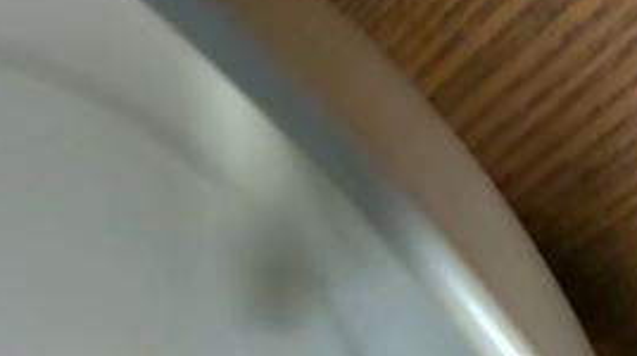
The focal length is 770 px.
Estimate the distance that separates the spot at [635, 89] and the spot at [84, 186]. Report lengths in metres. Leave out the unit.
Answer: 0.068
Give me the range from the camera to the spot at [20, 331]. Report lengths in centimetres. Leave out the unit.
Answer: 12.0
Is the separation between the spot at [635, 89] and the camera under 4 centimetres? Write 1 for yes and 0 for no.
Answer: 0
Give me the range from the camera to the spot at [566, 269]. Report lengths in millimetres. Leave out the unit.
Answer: 89
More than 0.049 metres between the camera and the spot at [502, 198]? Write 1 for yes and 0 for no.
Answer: 1
